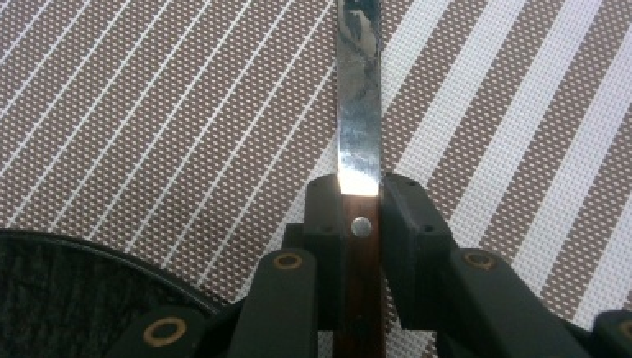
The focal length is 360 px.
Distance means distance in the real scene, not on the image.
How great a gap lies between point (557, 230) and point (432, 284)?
0.205 feet

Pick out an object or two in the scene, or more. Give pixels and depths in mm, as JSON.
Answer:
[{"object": "knife", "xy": [358, 110], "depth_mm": 94}, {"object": "striped placemat", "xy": [146, 110], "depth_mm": 121}]

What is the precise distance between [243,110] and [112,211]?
53mm

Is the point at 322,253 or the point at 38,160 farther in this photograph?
the point at 38,160

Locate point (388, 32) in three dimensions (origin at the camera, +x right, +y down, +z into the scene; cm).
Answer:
(2.5, -5.0, 12.2)

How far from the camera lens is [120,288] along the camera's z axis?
8.9 centimetres

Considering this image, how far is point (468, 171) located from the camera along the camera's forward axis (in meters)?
0.112

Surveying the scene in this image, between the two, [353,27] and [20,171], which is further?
[20,171]

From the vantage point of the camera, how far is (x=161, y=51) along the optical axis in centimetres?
12.5

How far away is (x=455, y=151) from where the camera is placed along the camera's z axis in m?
0.113

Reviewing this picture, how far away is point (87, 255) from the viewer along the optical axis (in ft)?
0.293

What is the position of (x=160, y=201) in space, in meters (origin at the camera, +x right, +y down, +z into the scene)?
(-0.050, 0.007, 0.115)

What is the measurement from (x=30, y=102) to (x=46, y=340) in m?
0.080

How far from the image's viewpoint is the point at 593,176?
0.109m

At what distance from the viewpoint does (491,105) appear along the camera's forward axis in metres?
0.115

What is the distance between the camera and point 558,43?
11.7 cm

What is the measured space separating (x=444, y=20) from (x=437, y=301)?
0.314ft

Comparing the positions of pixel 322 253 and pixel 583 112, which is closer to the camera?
pixel 322 253
